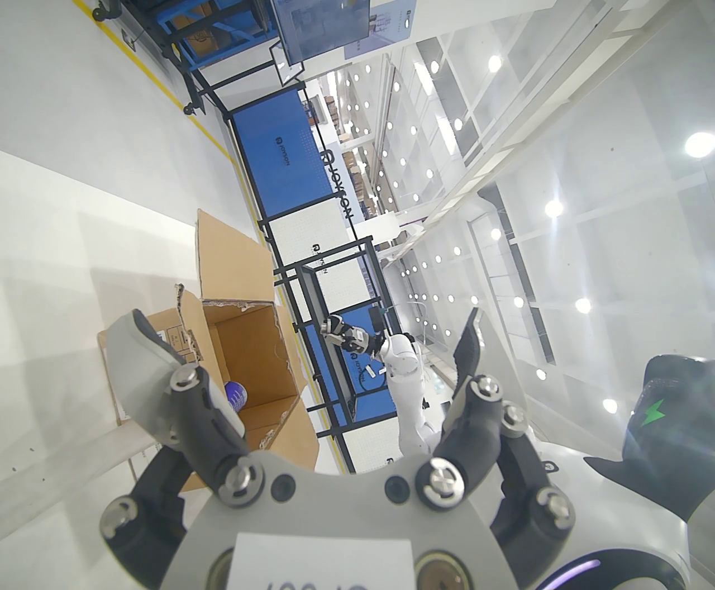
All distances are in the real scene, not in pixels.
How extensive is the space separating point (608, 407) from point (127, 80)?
6.843 meters

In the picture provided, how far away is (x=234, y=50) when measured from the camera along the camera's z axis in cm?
260.5

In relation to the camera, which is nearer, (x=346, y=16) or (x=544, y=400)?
(x=346, y=16)

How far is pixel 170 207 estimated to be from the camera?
1.732m

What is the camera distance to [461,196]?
5.263m

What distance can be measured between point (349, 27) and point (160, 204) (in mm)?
2314

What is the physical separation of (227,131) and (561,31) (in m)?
4.498

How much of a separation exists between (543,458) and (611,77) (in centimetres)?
554.8

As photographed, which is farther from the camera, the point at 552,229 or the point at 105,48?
the point at 552,229

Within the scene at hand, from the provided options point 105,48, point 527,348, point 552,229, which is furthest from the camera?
point 527,348

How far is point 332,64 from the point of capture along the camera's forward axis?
309.9 cm

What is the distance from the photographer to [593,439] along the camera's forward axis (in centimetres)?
410.2

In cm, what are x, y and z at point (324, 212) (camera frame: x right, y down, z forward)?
(-21.2, -110.3, 336.0)

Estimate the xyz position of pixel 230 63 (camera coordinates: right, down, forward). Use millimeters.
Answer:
(-1225, -2616, 2805)

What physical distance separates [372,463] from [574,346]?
3.847 meters

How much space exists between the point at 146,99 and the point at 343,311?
2.662 meters

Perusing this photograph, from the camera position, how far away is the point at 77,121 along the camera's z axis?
1142 millimetres

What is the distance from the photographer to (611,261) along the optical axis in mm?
3668

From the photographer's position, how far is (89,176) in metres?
1.150

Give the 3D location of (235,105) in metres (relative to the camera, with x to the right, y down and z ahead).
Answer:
(-1.375, -2.517, 3.349)

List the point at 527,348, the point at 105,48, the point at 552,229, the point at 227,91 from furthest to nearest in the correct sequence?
the point at 527,348 > the point at 552,229 > the point at 227,91 > the point at 105,48

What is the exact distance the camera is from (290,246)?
133.67 inches

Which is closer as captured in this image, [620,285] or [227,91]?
[227,91]
